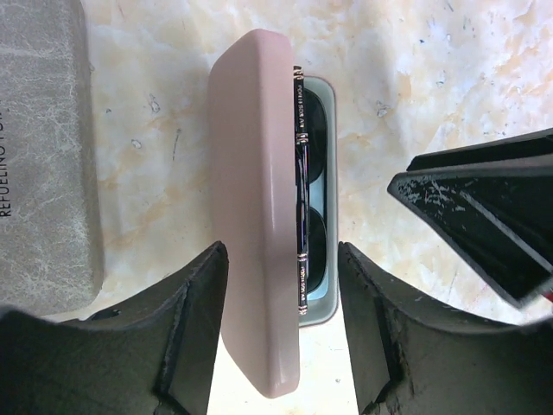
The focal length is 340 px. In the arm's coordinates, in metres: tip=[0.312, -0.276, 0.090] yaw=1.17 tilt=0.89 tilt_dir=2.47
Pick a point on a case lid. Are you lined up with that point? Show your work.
Case lid: pixel (251, 95)
Going straight down, the gripper lands at: (283, 251)
Gap right in the image ≈ -0.015 m
Gap up in the image ≈ 0.065 m
Image right, in the arm's axes = (cos(yaw), sin(yaw)) = (cos(1.17), sin(1.17)) = (0.390, 0.921)
Image up, in the arm's axes = (-sin(yaw), cos(yaw)) = (-0.921, 0.390)
Move = gap right × image right + gap up × image up = -0.015 × (0.390, 0.921) + 0.065 × (-0.921, 0.390) = (-0.066, 0.012) m
Goal = tip + move = (0.312, -0.276) + (-0.066, 0.012) = (0.246, -0.264) m
Length of the move = √((-0.066)² + 0.012²) = 0.067 m
Lined up (within 0.02 m)? 0.067 ≥ 0.02, so no
